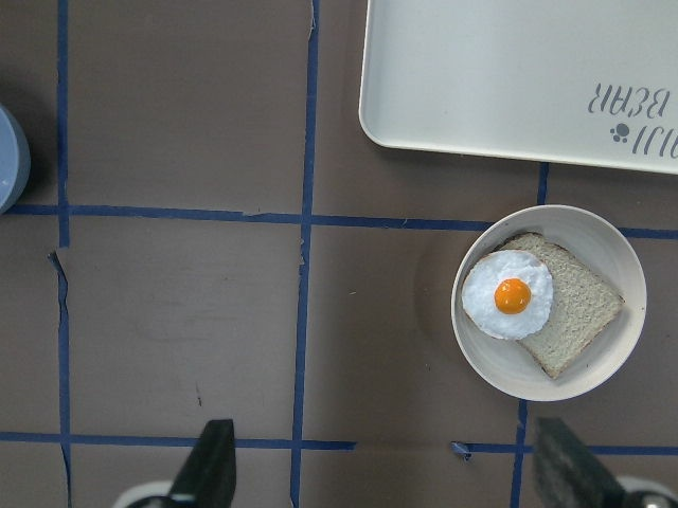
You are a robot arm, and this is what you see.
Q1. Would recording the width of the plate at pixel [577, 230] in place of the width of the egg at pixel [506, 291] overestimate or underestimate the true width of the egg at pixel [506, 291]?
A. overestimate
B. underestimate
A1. A. overestimate

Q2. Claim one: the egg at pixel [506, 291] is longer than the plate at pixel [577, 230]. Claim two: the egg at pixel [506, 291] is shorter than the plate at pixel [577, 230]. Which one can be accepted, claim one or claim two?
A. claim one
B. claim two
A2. B. claim two

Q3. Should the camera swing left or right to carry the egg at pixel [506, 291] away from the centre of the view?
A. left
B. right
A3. A. left

